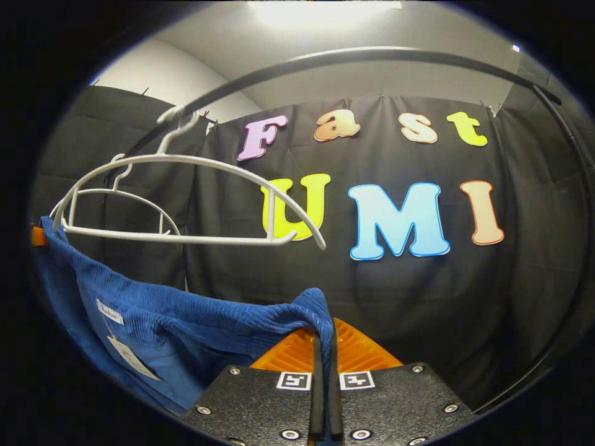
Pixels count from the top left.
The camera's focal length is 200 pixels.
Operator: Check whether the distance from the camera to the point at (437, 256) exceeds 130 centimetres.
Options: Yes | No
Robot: No
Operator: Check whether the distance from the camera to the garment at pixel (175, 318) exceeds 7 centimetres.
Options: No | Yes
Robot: Yes
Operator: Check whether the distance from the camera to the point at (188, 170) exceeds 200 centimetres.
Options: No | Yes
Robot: No
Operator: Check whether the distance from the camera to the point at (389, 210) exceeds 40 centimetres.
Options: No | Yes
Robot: Yes
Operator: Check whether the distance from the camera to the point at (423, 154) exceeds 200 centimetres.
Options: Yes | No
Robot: No
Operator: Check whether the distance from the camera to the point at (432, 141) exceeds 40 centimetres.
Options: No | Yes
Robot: Yes
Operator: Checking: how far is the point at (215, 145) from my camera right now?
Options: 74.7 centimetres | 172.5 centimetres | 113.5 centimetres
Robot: 113.5 centimetres
